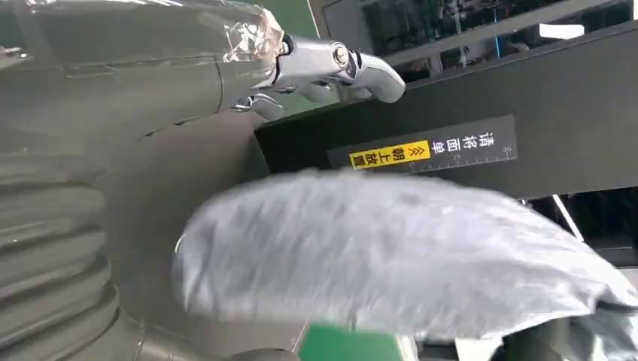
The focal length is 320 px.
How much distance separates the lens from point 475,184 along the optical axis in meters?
0.36

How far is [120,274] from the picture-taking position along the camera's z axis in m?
0.24
